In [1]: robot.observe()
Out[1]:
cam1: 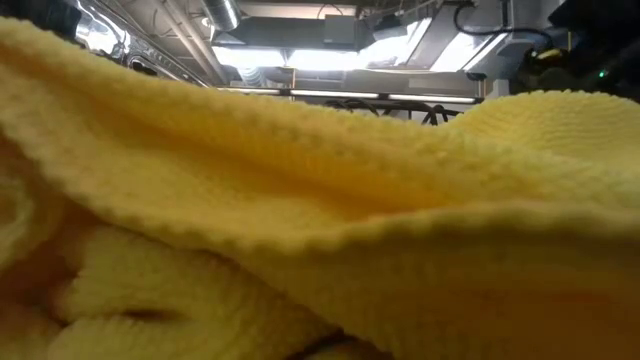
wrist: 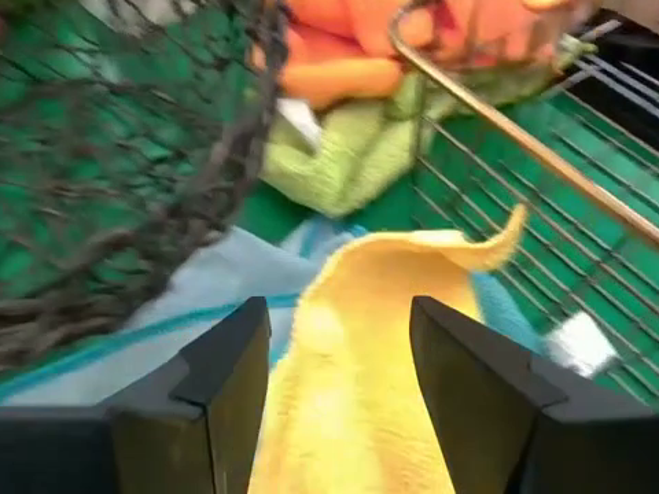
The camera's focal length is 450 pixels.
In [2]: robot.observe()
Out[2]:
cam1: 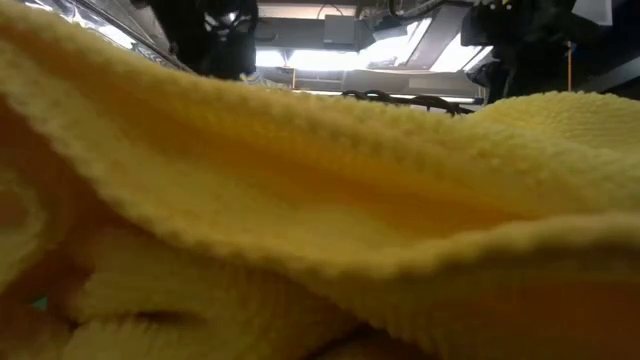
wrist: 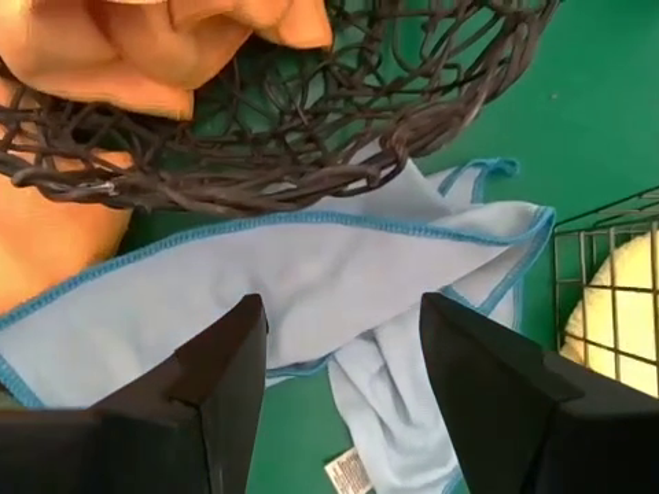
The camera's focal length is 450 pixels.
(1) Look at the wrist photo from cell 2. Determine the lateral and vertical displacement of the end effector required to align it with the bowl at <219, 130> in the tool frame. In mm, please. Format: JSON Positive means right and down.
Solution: {"right_mm": -57, "down_mm": -27}
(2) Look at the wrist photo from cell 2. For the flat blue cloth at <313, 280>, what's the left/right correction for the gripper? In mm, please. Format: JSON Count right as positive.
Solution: {"right_mm": -3}
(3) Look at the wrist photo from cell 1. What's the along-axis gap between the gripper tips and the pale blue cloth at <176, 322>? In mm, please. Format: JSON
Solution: {"answer_mm": 79}
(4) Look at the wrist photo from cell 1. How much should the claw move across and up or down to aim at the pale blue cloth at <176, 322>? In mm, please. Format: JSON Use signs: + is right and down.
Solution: {"right_mm": -65, "down_mm": 47}
